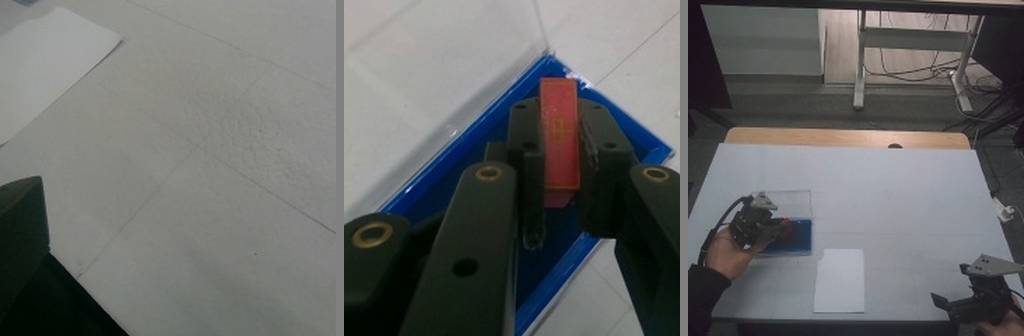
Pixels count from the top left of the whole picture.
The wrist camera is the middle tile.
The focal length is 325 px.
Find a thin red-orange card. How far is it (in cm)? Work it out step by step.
Location: (559, 137)
Endpoints: (557, 77), (561, 206)
Size in pixels = √((561 − 557)² + (206 − 77)²) = 129 px
True size ≈ 4.3 cm
Depth = focal length × true size ÷ size in pixels = 325 × 4.3 ÷ 129 = 10.8 cm
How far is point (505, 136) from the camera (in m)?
0.163
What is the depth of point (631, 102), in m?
0.184
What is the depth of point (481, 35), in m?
0.196
